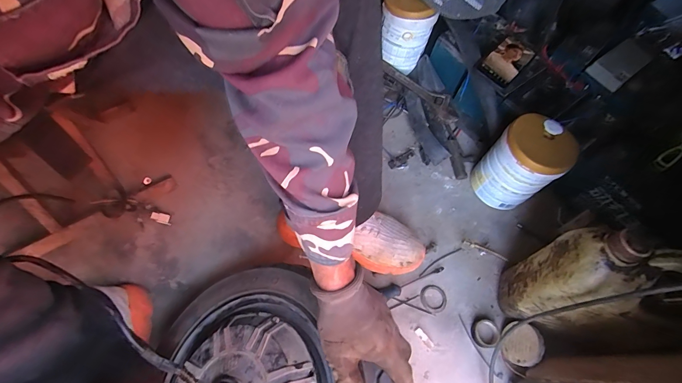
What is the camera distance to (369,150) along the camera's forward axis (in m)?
0.470

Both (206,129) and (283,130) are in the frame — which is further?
(206,129)

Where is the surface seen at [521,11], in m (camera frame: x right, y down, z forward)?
(0.457, -0.454, 0.856)

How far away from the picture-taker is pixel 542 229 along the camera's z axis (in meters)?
0.702

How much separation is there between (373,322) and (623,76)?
2.413ft

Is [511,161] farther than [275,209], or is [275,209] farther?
[275,209]

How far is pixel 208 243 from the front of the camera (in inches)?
25.43

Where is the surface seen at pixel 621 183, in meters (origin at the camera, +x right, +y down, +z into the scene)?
(0.509, -0.014, 0.616)

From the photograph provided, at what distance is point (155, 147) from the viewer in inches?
27.95

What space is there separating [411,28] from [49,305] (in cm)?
75.9

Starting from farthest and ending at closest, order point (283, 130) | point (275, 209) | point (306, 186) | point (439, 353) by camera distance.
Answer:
point (275, 209) → point (439, 353) → point (306, 186) → point (283, 130)

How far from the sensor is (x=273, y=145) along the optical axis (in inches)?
12.38

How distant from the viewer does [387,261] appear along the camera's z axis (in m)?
0.604

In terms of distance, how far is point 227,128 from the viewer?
30.67 inches

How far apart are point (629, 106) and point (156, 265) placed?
98.1 cm

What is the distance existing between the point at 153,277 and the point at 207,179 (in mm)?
213

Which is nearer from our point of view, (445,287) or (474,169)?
(445,287)

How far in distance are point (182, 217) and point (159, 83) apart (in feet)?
1.087

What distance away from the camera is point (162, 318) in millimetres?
560

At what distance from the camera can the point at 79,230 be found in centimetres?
62.2

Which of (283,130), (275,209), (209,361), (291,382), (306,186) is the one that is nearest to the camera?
(283,130)

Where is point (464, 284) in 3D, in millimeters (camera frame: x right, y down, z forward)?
(235, 177, 645)

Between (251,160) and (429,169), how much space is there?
39.5 centimetres
